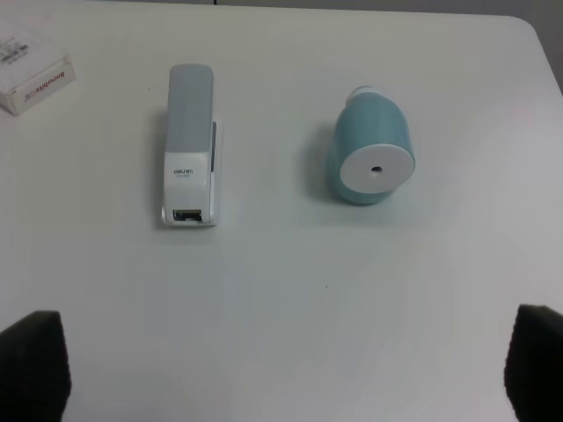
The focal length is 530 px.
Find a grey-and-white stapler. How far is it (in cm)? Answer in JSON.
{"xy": [191, 157], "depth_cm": 42.7}
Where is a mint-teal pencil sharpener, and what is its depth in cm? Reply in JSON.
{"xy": [371, 157], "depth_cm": 41.0}
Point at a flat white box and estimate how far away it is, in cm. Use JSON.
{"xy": [31, 71], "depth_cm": 52.6}
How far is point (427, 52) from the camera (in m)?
0.61
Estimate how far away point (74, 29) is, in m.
0.62
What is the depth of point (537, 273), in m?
0.44
